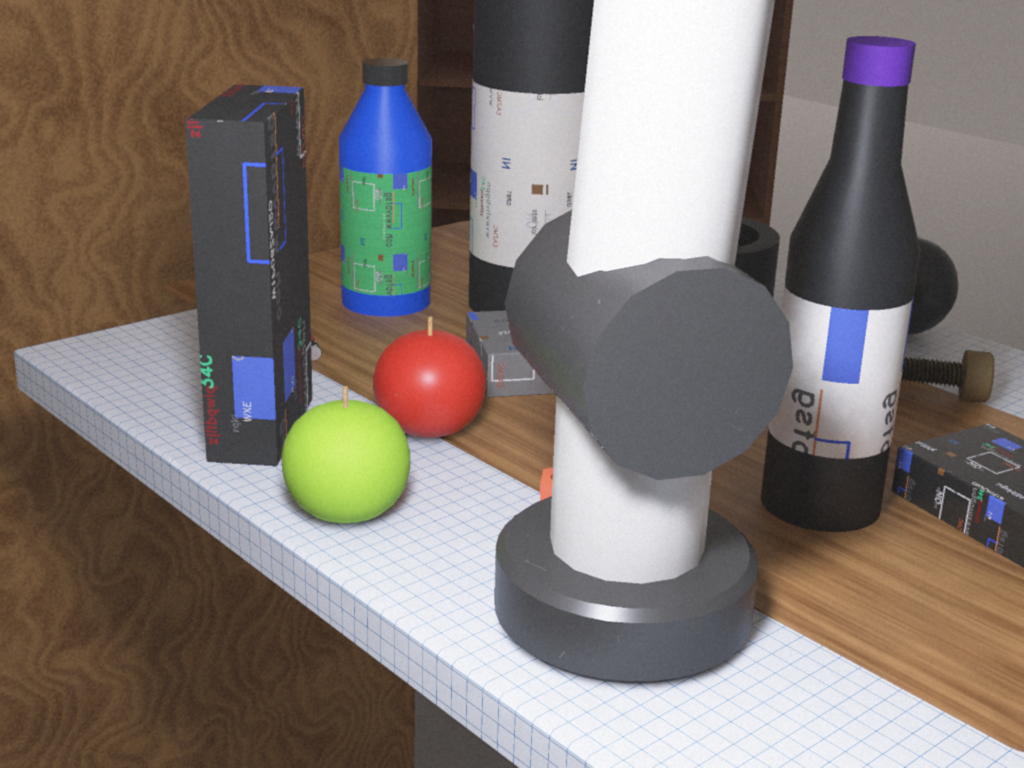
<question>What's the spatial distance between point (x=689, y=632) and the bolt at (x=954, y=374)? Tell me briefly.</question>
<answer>I get 35.6 centimetres.</answer>
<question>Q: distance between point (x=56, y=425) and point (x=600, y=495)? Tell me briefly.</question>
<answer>Just about 79.5 centimetres.</answer>
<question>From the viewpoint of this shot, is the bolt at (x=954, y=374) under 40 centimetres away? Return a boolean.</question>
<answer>False</answer>
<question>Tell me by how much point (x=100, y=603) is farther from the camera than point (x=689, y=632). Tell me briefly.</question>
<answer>Close to 75.7 centimetres.</answer>
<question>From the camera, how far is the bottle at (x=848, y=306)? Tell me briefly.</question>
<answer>63.2 centimetres or so.</answer>
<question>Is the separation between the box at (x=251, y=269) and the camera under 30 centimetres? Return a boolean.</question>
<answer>False</answer>
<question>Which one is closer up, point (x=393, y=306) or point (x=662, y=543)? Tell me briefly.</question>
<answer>It's point (x=662, y=543).</answer>
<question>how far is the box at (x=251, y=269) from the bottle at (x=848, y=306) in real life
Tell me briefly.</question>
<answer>approx 28.8 centimetres</answer>
